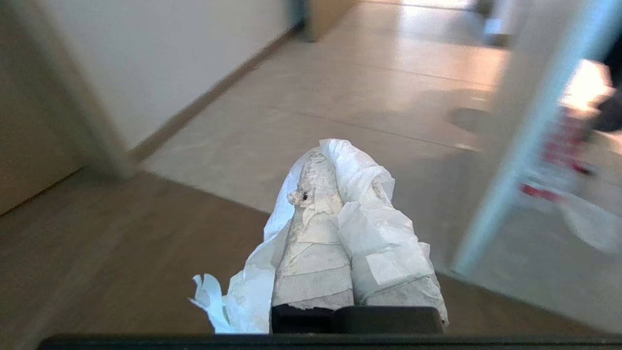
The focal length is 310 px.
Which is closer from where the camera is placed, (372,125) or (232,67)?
(372,125)

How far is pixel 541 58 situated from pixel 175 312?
1057 mm

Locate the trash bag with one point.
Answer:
(362,177)

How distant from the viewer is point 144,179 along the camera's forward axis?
1.262m

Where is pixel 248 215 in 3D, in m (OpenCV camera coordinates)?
(-0.221, 0.135, 1.110)

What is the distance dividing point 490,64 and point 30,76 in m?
2.157

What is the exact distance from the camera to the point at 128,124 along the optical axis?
1236 millimetres

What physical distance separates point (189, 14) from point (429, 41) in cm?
154.3

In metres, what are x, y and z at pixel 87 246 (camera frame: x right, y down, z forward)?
(-0.748, 0.231, 1.043)

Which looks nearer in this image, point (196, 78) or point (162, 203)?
point (162, 203)

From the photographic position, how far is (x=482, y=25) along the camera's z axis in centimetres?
229.7

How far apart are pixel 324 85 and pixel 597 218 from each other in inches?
51.03

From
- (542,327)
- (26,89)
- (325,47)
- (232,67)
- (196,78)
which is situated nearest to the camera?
(542,327)

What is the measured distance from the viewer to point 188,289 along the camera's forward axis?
92.2 cm

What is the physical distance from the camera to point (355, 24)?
2.399m

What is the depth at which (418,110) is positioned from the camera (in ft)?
5.034

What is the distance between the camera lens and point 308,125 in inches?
58.11

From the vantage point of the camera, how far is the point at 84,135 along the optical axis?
43.97 inches
